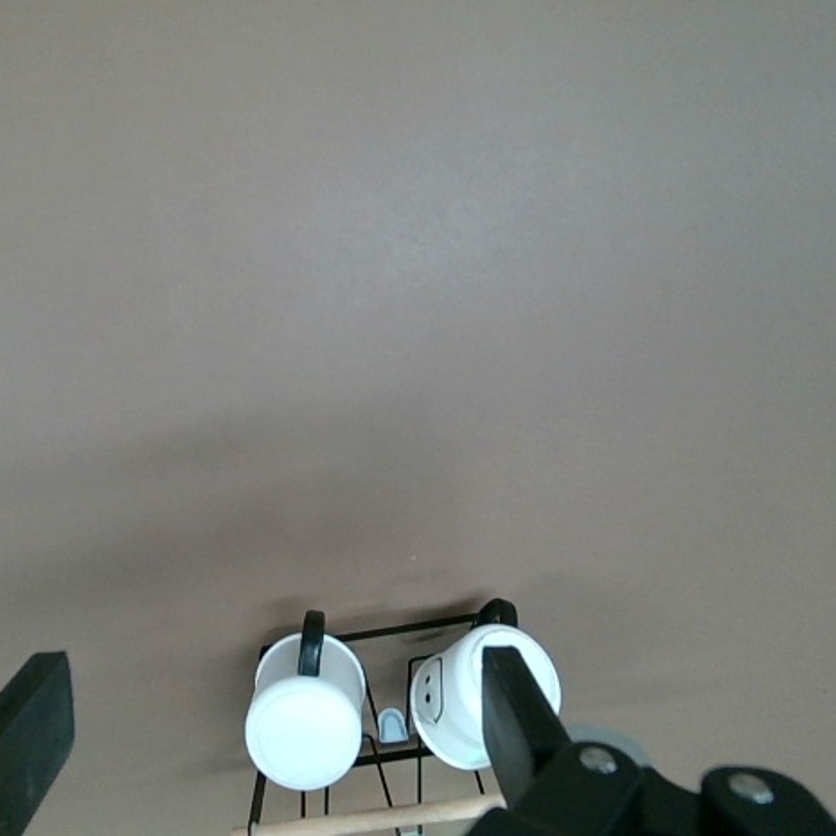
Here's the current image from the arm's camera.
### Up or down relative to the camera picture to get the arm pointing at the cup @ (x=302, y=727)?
Down

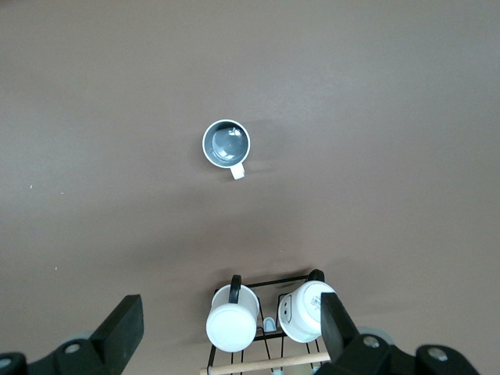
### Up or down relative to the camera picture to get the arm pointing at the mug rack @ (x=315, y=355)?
Down

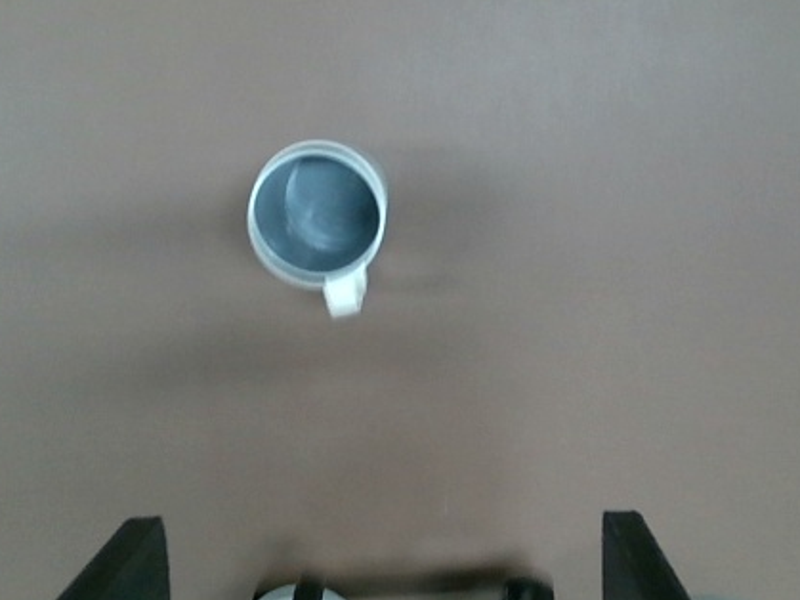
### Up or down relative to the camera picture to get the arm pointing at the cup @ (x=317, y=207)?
Up

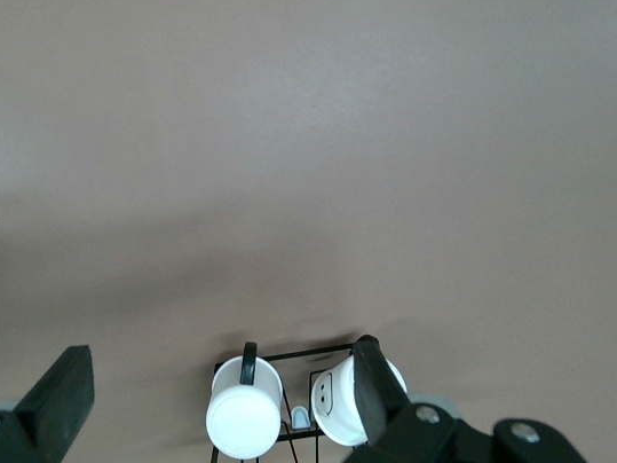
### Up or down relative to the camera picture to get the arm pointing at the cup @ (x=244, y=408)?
Down

